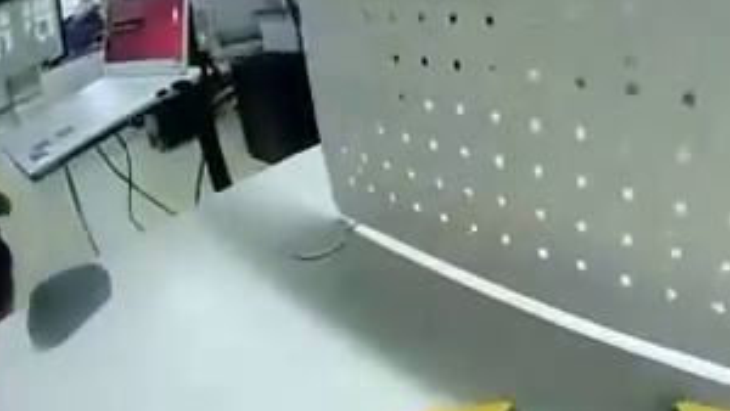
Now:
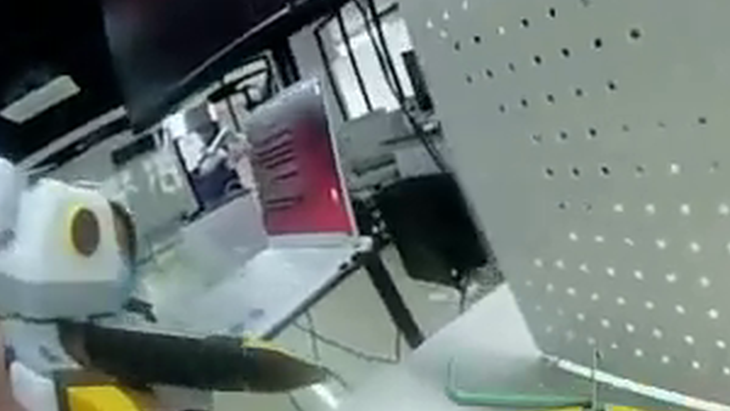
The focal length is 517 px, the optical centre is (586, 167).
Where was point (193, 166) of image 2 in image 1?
[68, 13]
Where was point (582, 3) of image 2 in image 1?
out of view
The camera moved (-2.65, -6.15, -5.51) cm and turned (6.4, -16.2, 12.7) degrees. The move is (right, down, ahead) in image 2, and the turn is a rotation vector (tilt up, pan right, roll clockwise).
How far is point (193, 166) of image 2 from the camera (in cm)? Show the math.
Match in image 1: (68, 13)
Lens distortion: too large to triangulate
Estimated depth ≈ 397.0 cm
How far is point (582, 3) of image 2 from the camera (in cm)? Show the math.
Match in image 1: out of view, so can't triangulate
Estimated depth ≈ 28.0 cm
